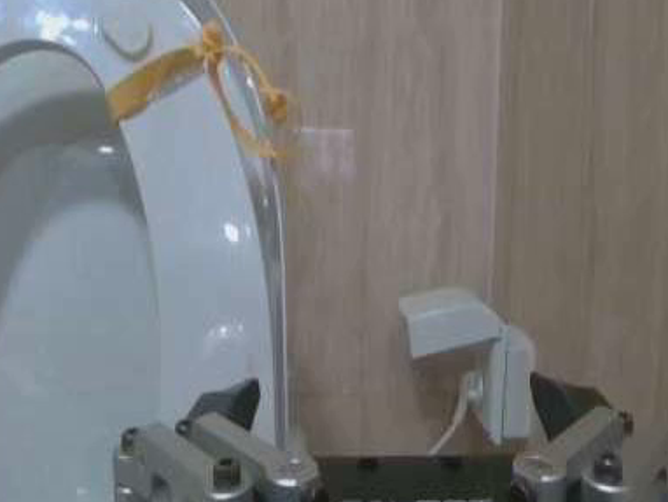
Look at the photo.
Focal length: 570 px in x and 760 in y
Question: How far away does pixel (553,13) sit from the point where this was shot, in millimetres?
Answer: 619 millimetres.

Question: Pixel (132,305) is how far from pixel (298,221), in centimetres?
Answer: 30.9 centimetres.

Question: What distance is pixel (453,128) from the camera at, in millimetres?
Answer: 779 millimetres.

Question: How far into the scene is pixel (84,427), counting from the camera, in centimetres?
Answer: 49.3 centimetres.

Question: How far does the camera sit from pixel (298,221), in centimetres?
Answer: 77.4 centimetres.

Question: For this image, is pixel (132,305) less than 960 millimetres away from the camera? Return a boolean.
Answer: True

